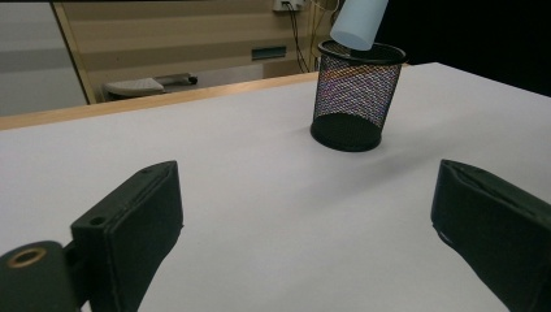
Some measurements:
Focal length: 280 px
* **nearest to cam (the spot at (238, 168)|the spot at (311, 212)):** spot at (311, 212)
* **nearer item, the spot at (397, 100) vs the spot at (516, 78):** spot at (397, 100)
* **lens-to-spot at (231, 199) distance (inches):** 9
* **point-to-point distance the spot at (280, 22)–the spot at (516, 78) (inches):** 41
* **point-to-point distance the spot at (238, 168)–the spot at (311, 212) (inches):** 3
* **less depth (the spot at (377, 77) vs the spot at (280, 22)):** spot at (377, 77)
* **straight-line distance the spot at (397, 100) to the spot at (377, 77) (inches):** 8
